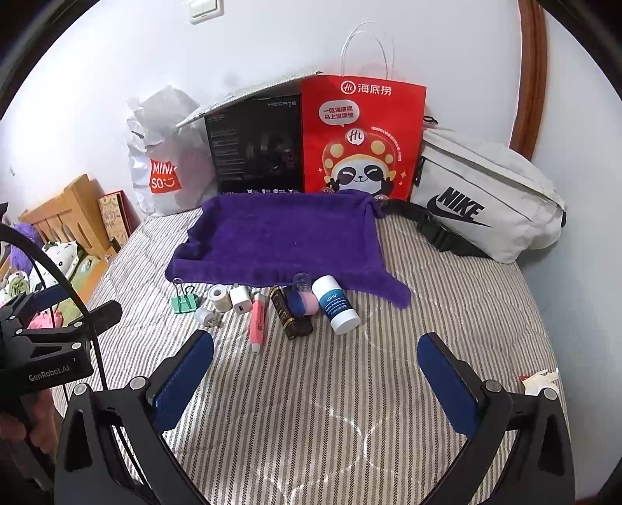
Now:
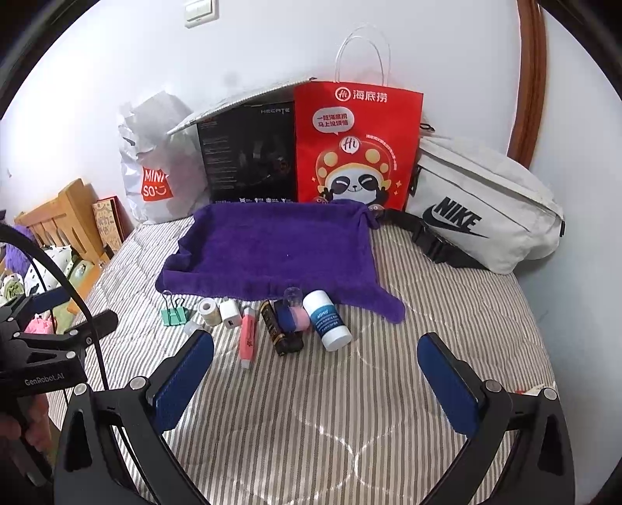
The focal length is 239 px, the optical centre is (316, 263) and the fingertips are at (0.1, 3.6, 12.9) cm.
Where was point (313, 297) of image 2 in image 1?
[322, 282]
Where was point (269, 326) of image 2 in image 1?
[279, 310]
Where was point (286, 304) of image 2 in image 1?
[295, 289]
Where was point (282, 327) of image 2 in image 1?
[292, 311]
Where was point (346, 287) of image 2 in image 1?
[354, 274]
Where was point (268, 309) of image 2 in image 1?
[277, 294]
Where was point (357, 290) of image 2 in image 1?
[364, 276]
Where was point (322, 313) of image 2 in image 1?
[331, 297]
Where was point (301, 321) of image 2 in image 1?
[311, 305]
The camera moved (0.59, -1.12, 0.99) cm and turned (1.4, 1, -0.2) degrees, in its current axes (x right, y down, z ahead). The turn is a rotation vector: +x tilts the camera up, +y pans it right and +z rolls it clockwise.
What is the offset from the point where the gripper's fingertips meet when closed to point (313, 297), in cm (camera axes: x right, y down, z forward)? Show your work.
In image 1: (322, 282)
Lens distortion: small
Without the rotation = (322, 282) rotated by (-1.4, -1, 0.2) degrees = (318, 288)
Disparity in y = 288 − 297 = -9 px, too small to triangulate
Depth ≈ 30.4 cm
Right of the camera = (x − centre x) × depth / focal length = (313 − 316) × 30.4 / 239 = -0.4 cm
Down from the camera = (y − centre y) × depth / focal length = (297 − 263) × 30.4 / 239 = 4.3 cm
Offset = (right, down, depth) − fingertips = (-0.4, 4.3, 30.4) − (0.1, 3.6, 12.9) = (-0.5, 0.7, 17.5) cm
Is that point where the fingertips would close? no
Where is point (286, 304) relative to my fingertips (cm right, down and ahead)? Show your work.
In image 1: (295, 289)
Lens distortion: small
Without the rotation = (295, 289) rotated by (-1.4, -1, 0.2) degrees = (291, 295)
Disparity in y = 295 − 304 = -9 px, too small to triangulate
Depth ≈ 31.2 cm
Right of the camera = (x − centre x) × depth / focal length = (286 − 316) × 31.2 / 239 = -3.9 cm
Down from the camera = (y − centre y) × depth / focal length = (304 − 263) × 31.2 / 239 = 5.4 cm
Offset = (right, down, depth) − fingertips = (-3.9, 5.4, 31.2) − (0.1, 3.6, 12.9) = (-4.0, 1.8, 18.3) cm
Is that point where the fingertips would close? no
